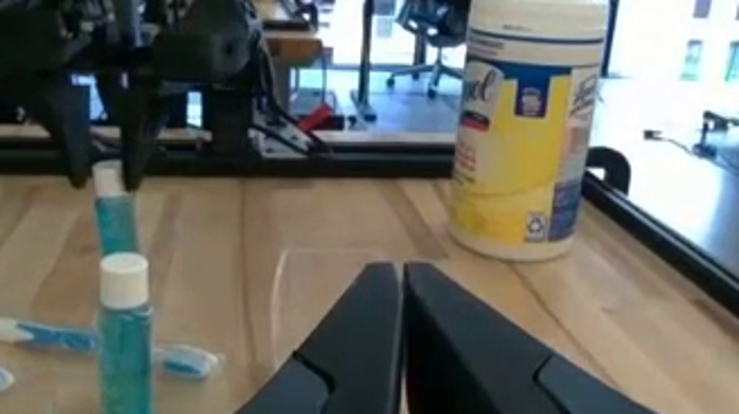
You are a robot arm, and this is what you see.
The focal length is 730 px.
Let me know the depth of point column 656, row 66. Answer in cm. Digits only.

505.1

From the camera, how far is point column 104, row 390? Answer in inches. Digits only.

14.2

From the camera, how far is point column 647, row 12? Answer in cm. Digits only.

492.0

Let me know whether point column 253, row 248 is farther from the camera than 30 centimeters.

Yes.

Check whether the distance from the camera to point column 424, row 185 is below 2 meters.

Yes.

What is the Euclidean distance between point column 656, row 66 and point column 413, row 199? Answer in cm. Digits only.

484.6

